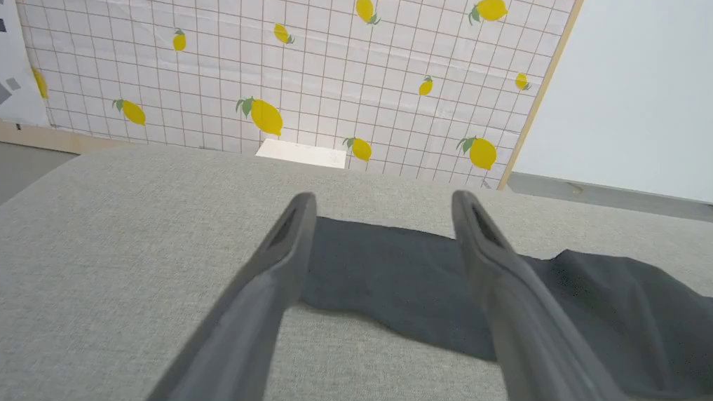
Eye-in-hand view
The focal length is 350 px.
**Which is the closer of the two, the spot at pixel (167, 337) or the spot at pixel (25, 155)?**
the spot at pixel (167, 337)

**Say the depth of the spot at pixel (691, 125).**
roughly 106.0 centimetres

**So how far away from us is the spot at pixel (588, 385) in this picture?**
roughly 6.3 centimetres

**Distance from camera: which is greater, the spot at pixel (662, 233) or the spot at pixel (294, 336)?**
the spot at pixel (662, 233)

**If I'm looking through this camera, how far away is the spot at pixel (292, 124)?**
roughly 91.5 centimetres

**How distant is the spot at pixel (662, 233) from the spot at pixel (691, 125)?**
roughly 100.7 centimetres

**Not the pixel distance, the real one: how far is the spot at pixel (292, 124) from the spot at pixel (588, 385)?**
roughly 91.1 centimetres

